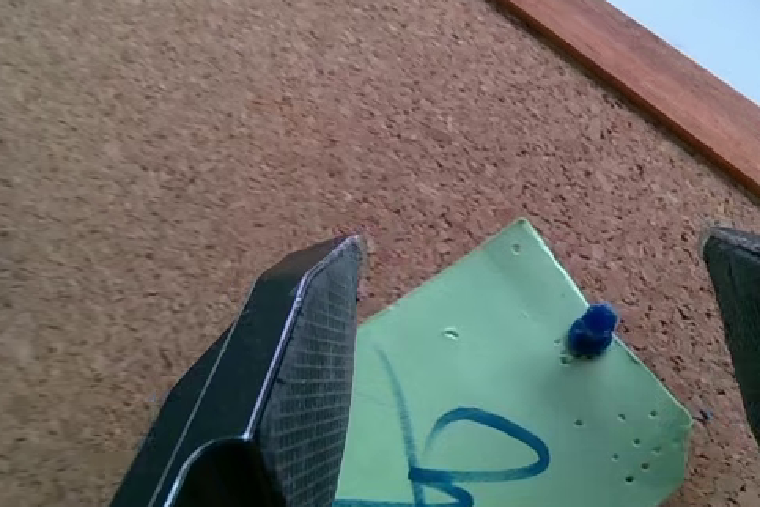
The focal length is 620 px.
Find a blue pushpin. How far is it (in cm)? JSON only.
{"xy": [590, 328], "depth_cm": 10.7}
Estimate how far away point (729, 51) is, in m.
0.144
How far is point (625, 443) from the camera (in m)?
0.102
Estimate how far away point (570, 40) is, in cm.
14.4
